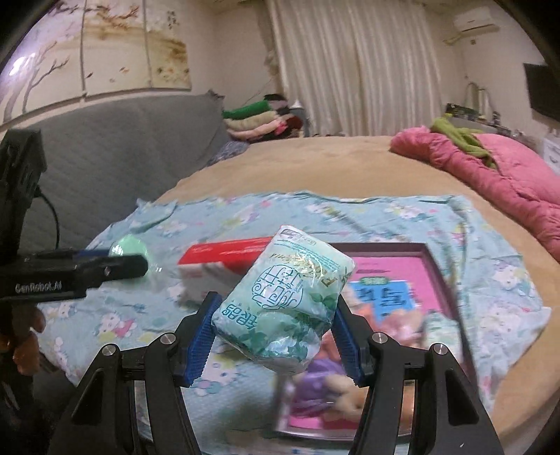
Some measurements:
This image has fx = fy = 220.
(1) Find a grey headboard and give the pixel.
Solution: (x=116, y=144)
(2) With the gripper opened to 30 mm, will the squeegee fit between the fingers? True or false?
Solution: Not in this picture.
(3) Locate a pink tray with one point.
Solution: (x=403, y=266)
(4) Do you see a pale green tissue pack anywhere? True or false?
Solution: True.
